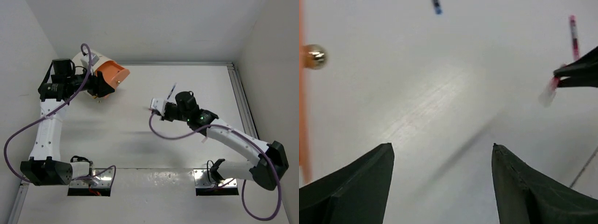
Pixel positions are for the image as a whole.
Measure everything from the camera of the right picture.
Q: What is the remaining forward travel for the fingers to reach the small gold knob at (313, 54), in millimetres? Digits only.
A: 122
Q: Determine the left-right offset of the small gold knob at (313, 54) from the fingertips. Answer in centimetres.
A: left: 11.5
